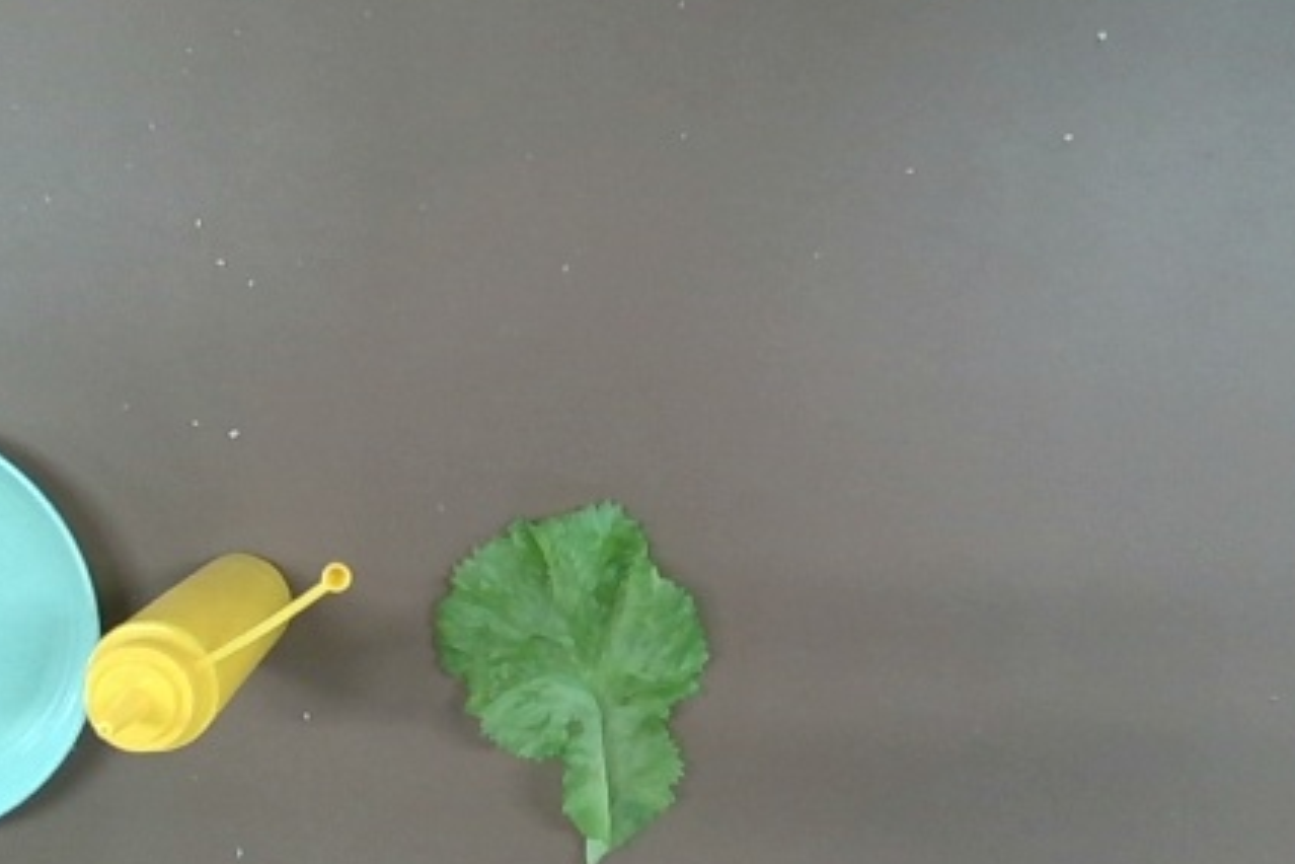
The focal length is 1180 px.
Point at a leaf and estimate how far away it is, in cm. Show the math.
Pixel: (569, 640)
Endpoints: (495, 539), (674, 785)
Span in the image = √((674 − 495)² + (785 − 539)²) = 304 px
True span ≈ 14.4 cm
Depth = focal length × true span ÷ span in the image = 1180 × 14.4 ÷ 304 = 55.9 cm
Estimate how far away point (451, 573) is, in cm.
54.8
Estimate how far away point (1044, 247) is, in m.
0.531
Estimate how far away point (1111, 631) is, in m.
0.555
